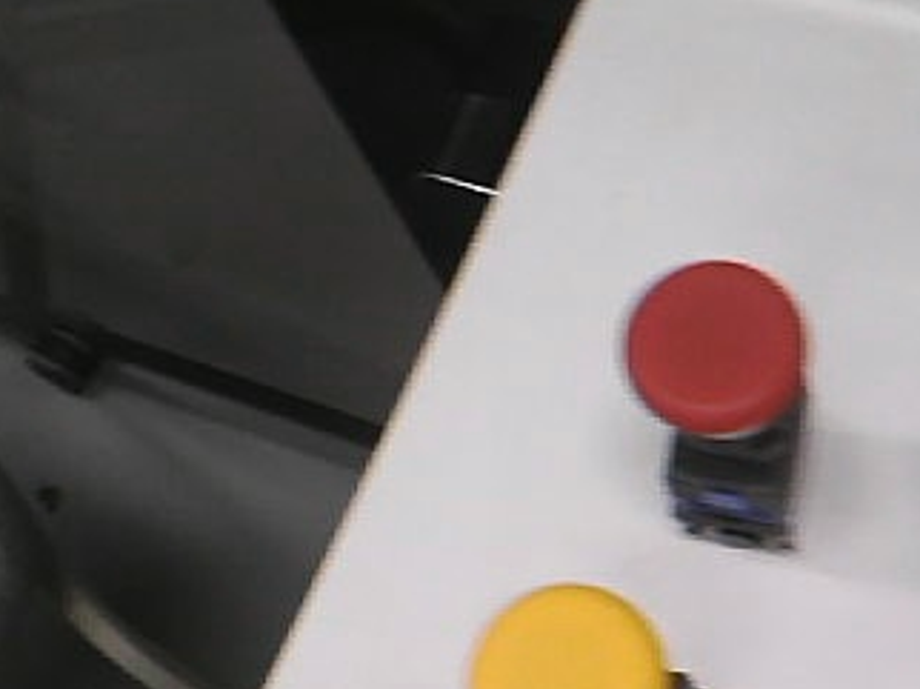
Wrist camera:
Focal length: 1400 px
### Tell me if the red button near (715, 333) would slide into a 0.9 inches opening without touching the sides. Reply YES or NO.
NO

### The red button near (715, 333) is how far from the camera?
Maybe 27.9 centimetres.

